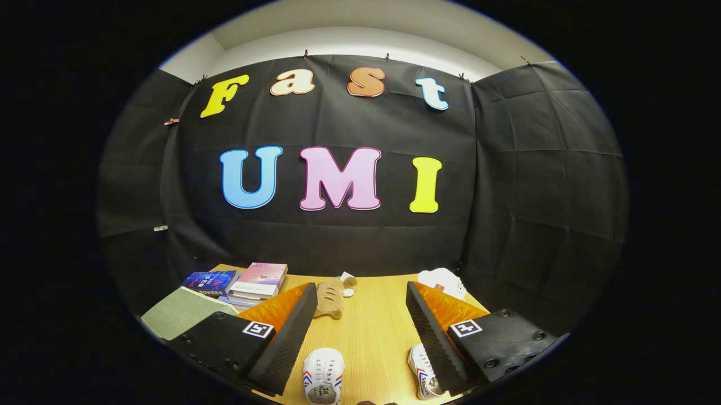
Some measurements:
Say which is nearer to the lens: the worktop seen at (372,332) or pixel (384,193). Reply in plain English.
The worktop seen at (372,332) is closest.
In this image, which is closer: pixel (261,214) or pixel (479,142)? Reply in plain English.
Pixel (261,214) is closest.
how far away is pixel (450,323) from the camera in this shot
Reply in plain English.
Pixel (450,323) sits about 7.3 cm away.
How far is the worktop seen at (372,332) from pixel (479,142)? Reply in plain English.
It's about 117.7 cm.
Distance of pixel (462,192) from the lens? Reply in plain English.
Somewhere near 91.2 cm.
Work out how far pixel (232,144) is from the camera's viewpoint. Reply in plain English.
Looks like 68.5 cm.
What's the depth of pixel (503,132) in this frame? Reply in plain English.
I'd say 71.0 cm.
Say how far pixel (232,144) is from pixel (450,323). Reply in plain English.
Around 103.4 cm.
